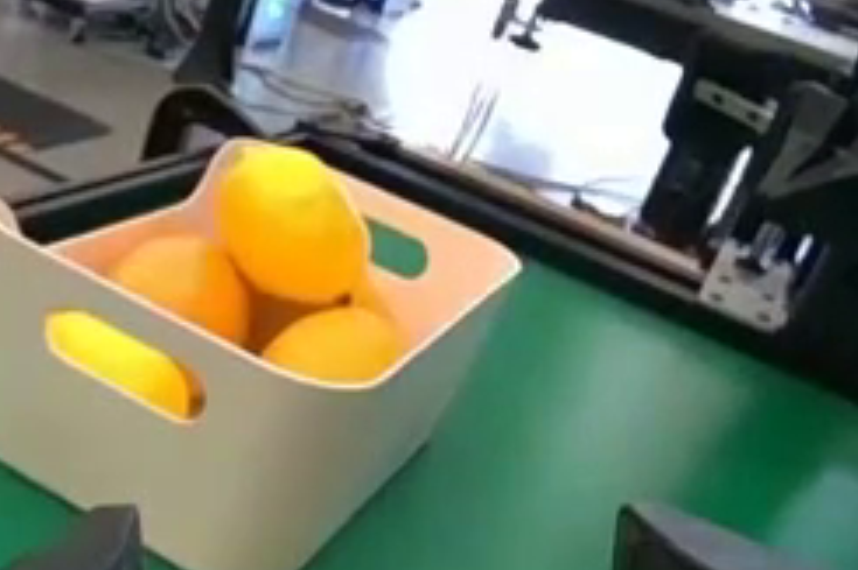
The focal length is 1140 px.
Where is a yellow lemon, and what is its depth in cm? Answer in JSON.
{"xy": [288, 225], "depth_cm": 41.4}
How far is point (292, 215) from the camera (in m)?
0.41
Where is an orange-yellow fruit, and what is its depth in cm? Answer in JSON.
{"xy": [180, 274], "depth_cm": 41.1}
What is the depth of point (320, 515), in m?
0.35
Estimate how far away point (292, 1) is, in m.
4.59
